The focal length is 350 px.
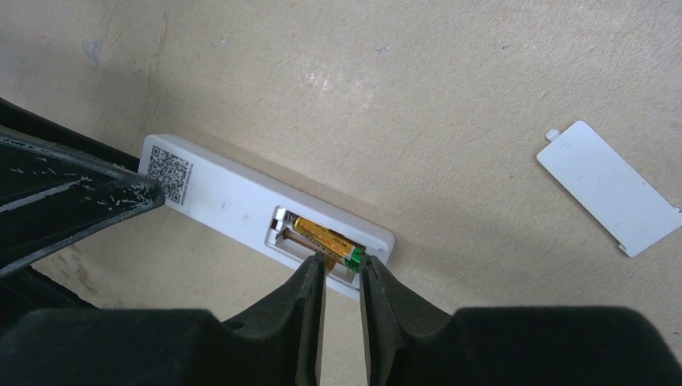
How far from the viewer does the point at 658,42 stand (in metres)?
0.139

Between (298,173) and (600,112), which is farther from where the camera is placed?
(298,173)

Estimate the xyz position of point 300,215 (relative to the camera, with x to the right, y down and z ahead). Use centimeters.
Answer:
(-2.4, 0.9, 17.5)

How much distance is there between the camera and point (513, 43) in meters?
0.153

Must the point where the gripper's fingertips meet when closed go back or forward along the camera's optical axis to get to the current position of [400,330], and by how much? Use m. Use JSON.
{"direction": "back", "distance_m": 0.083}

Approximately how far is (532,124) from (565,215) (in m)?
0.044

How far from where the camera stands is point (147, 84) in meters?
0.213

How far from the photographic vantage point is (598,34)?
14.4cm

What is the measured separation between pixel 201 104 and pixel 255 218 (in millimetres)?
79

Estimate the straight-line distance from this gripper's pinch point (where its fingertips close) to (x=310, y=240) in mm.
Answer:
37

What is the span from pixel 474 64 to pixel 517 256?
93mm

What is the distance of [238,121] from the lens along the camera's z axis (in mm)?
199

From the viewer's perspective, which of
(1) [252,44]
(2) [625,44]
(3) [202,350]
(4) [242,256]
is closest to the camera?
(3) [202,350]

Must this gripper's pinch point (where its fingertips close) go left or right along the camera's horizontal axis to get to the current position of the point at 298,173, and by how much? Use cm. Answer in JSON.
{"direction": "left", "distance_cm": 2.5}

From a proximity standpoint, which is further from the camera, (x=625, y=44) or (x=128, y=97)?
(x=128, y=97)

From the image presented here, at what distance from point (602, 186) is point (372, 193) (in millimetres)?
103

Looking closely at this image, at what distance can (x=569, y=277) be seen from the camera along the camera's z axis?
0.163 m

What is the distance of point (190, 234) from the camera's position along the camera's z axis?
0.734 feet

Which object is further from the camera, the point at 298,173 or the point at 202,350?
the point at 298,173

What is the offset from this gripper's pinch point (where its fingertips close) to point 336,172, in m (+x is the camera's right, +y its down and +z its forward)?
(-0.004, -0.040, 0.039)

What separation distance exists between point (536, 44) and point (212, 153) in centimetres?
17.0

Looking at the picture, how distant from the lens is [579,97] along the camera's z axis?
15.0 centimetres

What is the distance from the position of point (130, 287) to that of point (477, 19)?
0.273 meters

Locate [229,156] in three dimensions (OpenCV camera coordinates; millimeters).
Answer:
(-69, -24, 205)

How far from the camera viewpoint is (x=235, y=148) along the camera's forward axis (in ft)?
0.665

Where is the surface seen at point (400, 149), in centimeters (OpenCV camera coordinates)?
(2.7, -2.4, 17.5)

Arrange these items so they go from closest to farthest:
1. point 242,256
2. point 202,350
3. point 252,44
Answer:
point 202,350
point 252,44
point 242,256
